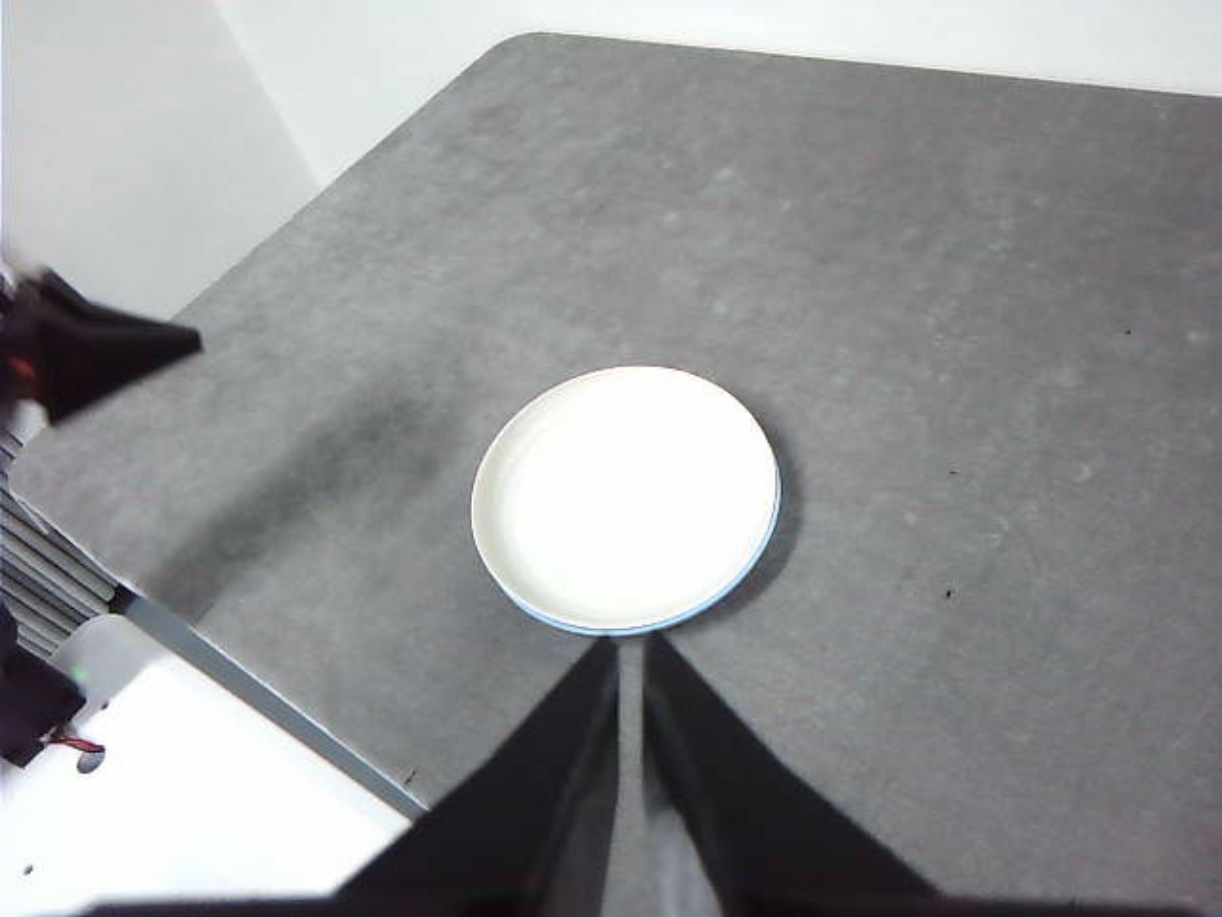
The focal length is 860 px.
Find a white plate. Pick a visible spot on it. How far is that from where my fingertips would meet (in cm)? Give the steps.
Where the fingertips would meet: pixel (633, 663), depth ≈ 12.3 cm
White plate: pixel (625, 497), depth ≈ 58.0 cm
Ahead = object depth - fingertip depth = 58.0 - 12.3 = 45.7 cm
Right of the fingertips ≈ -0.2 cm
Down from the fingertips ≈ -0.2 cm
Distance = √(ahead² + right² + down²) = √(45.7² + (-0.2)² + (-0.2)²) = 45.7 cm
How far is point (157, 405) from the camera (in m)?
0.766
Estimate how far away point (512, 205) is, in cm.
83.4
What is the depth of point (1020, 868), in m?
0.408
